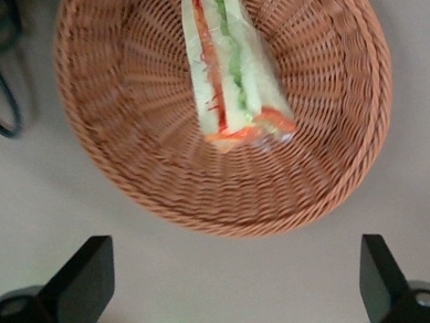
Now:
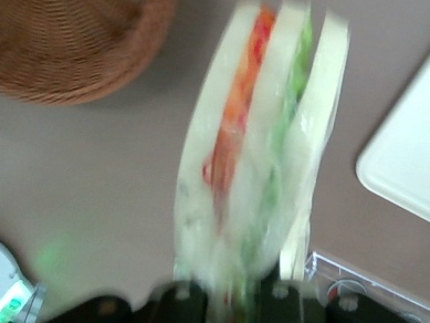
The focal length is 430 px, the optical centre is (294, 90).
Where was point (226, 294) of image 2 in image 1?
moved
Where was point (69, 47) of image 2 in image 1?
[236, 165]
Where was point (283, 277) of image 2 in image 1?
on the gripper
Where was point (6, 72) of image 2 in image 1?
[169, 191]
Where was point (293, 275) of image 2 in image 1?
moved
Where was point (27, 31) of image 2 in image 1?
[192, 146]
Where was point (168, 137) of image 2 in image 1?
[325, 259]
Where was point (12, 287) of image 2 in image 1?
out of view
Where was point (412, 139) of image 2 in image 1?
out of view
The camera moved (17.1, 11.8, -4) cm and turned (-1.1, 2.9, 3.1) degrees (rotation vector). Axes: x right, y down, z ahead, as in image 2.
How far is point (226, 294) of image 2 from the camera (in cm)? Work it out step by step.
Same point in image 1: it moved, so can't triangulate
Estimated depth ≈ 11.6 cm
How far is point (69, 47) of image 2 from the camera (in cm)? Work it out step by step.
Same point in image 1: (236, 165)
Lens distortion: small
Corrected for the turn = (236, 165) rotated by (1.1, -2.9, -3.1) degrees = (218, 161)
Shift in x = 218 − 69 = 149 px
Pixels from centre = 218 − 294 = -76 px
Depth = (focal length × move right − pixels from centre × move ahead) / shift = (430 × 17.1 − (-76) × (-4)) / 149 = (7353 − 304) / 149 = 7049 / 149 = 47.3 cm
